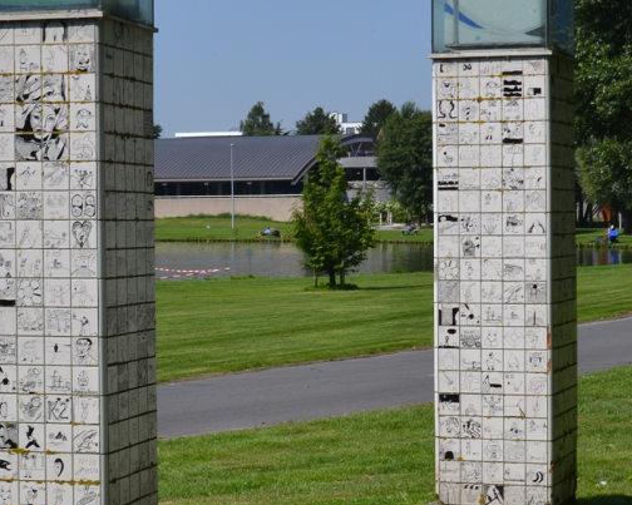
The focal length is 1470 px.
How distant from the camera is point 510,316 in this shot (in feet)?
29.3

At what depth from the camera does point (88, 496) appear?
6.75 meters

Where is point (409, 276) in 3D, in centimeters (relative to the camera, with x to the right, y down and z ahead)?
(290, 74, 4536)

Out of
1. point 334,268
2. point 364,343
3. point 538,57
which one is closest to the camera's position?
point 538,57

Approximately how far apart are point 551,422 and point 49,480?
330cm

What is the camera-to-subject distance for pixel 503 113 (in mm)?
8868

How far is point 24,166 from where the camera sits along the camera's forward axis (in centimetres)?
682

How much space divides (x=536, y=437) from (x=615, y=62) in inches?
1292

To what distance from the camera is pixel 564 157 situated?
913 cm

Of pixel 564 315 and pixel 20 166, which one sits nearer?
pixel 20 166

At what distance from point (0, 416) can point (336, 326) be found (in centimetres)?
1937

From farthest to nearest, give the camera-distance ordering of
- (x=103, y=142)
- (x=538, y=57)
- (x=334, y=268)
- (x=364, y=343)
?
(x=334, y=268), (x=364, y=343), (x=538, y=57), (x=103, y=142)

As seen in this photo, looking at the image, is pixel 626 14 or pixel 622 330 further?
pixel 626 14

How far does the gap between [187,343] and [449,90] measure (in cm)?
1512

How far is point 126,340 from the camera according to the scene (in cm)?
692

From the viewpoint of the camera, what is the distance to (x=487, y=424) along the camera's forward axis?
355 inches

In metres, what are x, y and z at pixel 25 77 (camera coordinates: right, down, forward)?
(-1.31, -0.79, 6.82)

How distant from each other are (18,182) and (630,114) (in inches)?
1408

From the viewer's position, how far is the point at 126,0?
7036mm

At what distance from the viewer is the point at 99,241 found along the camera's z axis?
6.69m

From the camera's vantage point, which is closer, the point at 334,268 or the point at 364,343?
the point at 364,343

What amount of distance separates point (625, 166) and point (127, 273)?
3575 centimetres

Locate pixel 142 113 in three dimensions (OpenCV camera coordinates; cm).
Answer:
(-83, -67, 719)
